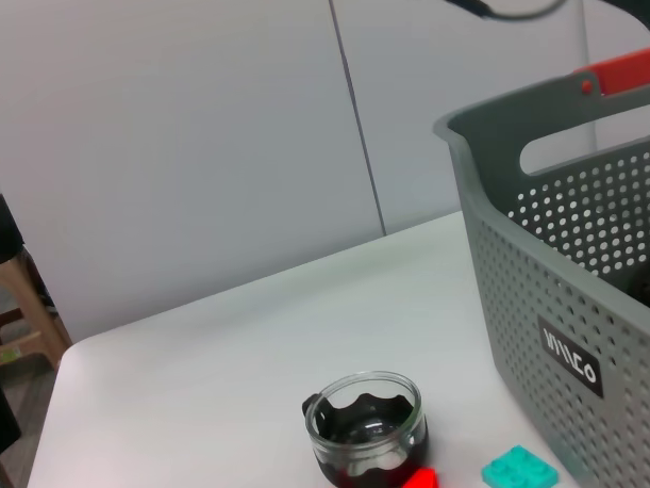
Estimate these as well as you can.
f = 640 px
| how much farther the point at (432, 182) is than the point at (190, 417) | 236 mm. |
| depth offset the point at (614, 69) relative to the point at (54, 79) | -184 mm. |
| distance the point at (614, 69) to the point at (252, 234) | 420 mm. |
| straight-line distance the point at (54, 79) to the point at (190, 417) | 360 mm. |
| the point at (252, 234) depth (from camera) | 743 mm. |
